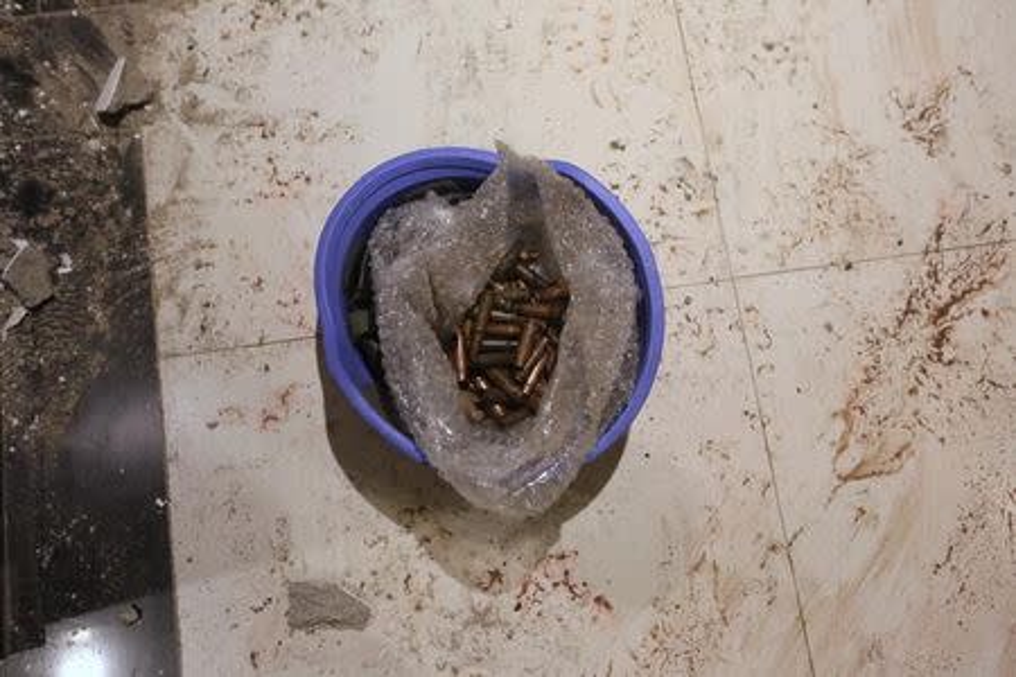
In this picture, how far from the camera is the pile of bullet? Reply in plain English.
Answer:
Roughly 117.5 centimeters.
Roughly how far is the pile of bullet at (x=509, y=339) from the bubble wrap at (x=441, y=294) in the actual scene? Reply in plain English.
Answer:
My estimate is 6.9 centimeters.
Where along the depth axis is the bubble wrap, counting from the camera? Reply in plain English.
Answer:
It's roughly 115.4 centimeters from the lens.
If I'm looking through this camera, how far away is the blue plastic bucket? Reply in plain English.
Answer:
Depth: 115.4 centimeters.
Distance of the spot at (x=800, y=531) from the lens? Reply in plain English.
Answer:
I'd estimate 125.7 centimeters.
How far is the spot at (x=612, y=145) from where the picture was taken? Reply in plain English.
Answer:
Maybe 129.4 centimeters.
